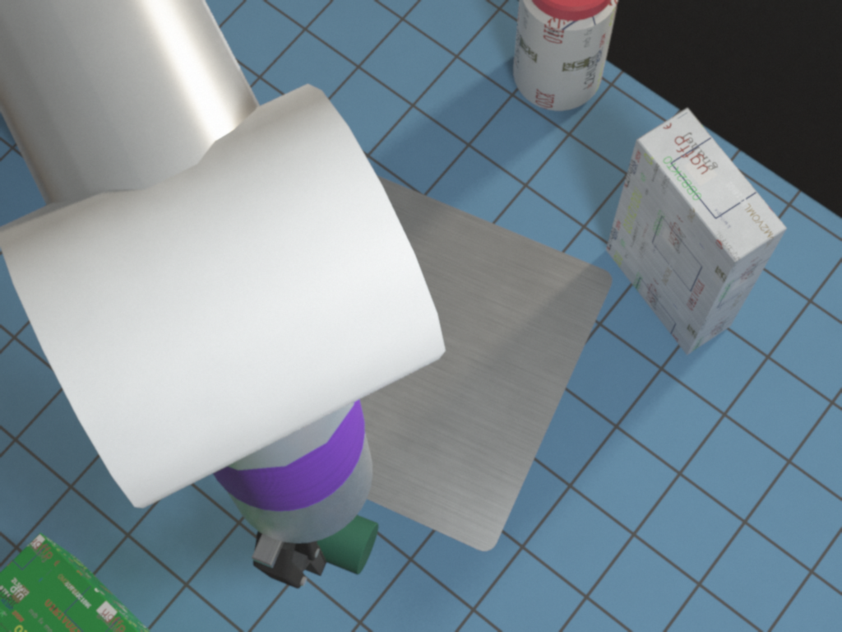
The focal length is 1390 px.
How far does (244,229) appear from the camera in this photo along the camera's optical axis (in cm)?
39.0

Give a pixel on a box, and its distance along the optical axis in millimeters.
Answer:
(691, 230), 785 millimeters

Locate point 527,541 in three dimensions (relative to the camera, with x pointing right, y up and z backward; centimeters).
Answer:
(6.7, -14.1, -87.0)

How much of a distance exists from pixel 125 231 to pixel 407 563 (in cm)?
51.3

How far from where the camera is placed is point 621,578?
2.824 feet

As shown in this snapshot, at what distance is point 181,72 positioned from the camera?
16.32 inches

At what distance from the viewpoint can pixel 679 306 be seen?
34.23 inches

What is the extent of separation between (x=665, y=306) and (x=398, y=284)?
519 mm

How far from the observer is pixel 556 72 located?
91.5cm

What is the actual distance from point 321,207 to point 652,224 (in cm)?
47.1

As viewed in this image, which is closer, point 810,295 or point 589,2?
point 589,2

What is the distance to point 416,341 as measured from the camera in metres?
0.41

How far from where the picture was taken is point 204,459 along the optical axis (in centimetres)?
41.0

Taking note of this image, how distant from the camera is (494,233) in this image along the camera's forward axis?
0.94 meters

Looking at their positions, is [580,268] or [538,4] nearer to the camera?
[538,4]

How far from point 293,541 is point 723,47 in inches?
36.44

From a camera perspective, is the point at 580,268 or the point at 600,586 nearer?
the point at 600,586

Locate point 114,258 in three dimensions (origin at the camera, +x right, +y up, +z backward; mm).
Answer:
(-85, 16, -388)
